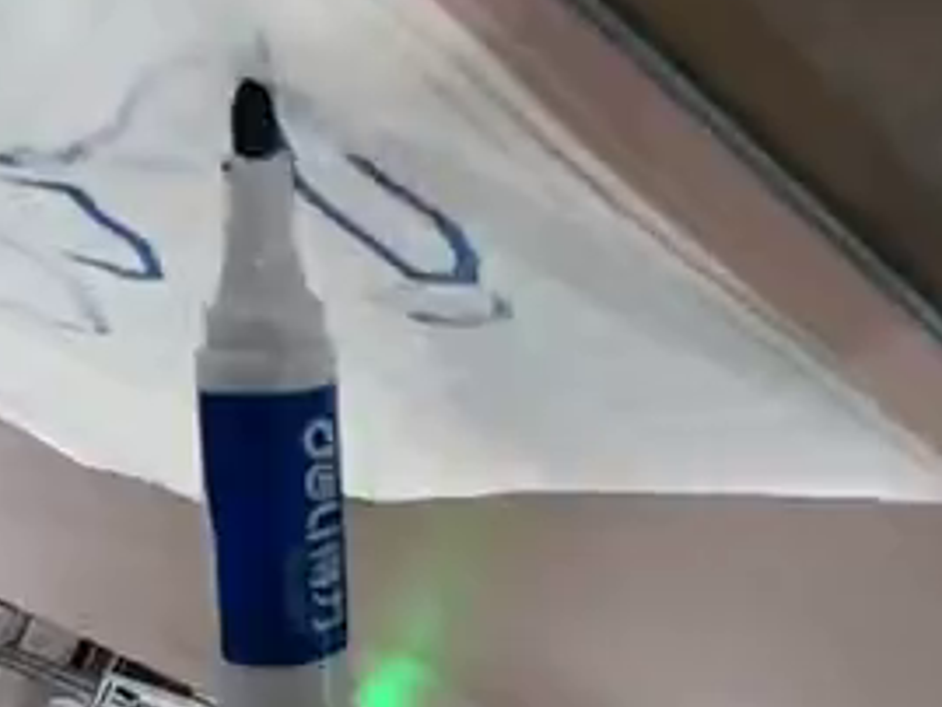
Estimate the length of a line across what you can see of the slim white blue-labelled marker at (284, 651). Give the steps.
Physical size ~ 1.2 cm
Edges: (221, 655), (343, 648)
Size in pixels = sqrt((343 - 221)**2 + (655 - 648)**2) = 122 px
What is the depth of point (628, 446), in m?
0.18
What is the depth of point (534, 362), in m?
0.17
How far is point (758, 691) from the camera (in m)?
0.33
